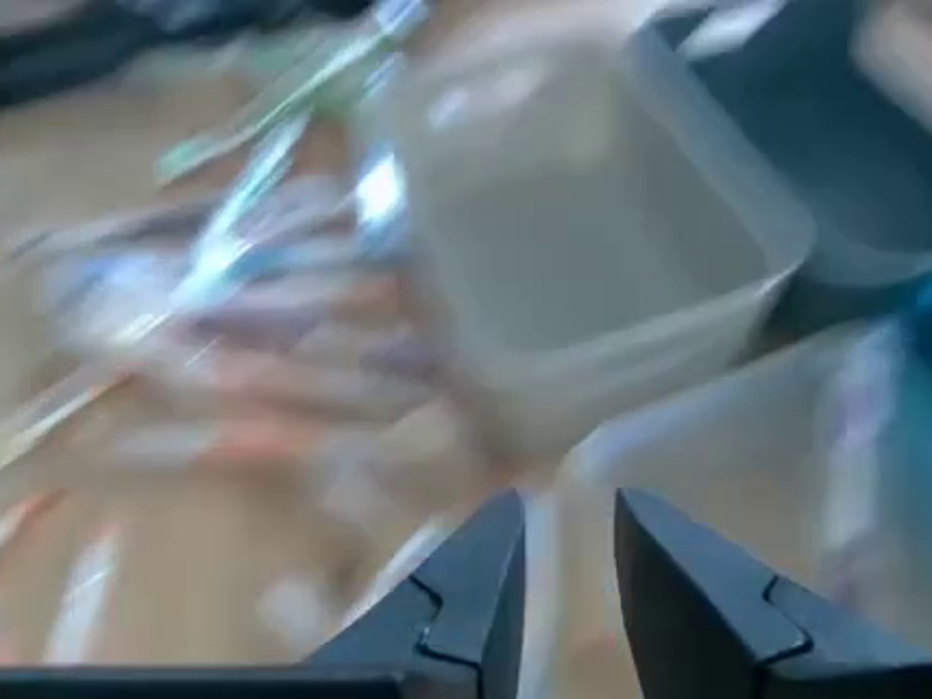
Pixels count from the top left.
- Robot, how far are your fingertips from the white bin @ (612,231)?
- The white bin @ (612,231) lies roughly 30.2 cm from the fingertips.
